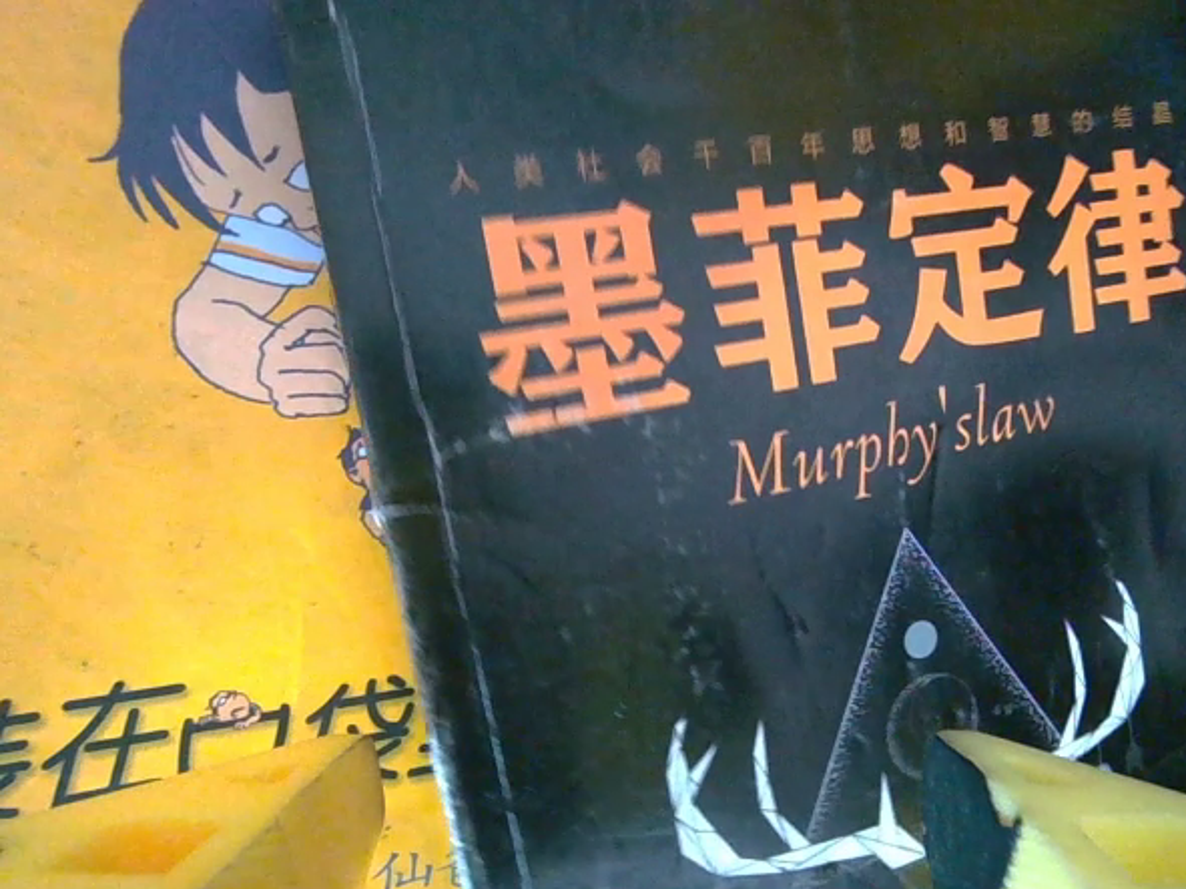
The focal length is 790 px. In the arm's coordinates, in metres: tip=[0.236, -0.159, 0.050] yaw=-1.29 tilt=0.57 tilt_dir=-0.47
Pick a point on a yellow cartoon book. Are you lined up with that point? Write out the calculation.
Yellow cartoon book: at (197, 611)
Going straight down, the gripper lands at: (614, 748)
Offset right in the picture ≈ -0.050 m
Offset up in the picture ≈ 0.019 m
Picture right, in the arm's axes = (cos(yaw), sin(yaw)) = (cos(-1.29), sin(-1.29)) = (0.277, -0.961)
Picture up, in the arm's axes = (-sin(yaw), cos(yaw)) = (0.961, 0.277)
Move = offset right × picture right + offset up × picture up = -0.050 × (0.277, -0.961) + 0.019 × (0.961, 0.277) = (0.004, 0.053) m
New position = tip + move = (0.236, -0.159) + (0.004, 0.053) = (0.240, -0.106) m
Length of the move = √(0.004² + 0.053²) = 0.053 m
Lined up (within 0.02 m)? 0.053 ≥ 0.02, so no
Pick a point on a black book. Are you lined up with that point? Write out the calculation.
Black book: at (791, 336)
Going straight down, the gripper lands at: (614, 748)
Offset right in the picture ≈ 0.026 m
Offset up in the picture ≈ 0.054 m
Picture right, in the arm's axes = (cos(yaw), sin(yaw)) = (cos(-1.29), sin(-1.29)) = (0.277, -0.961)
Picture up, in the arm's axes = (-sin(yaw), cos(yaw)) = (0.961, 0.277)
Move = offset right × picture right + offset up × picture up = 0.026 × (0.277, -0.961) + 0.054 × (0.961, 0.277) = (0.059, -0.010) m
New position = tip + move = (0.236, -0.159) + (0.059, -0.010) = (0.295, -0.169) m
Length of the move = √(0.059² + (-0.010)²) = 0.060 m
Lined up (within 0.02 m)? 0.060 ≥ 0.02, so no
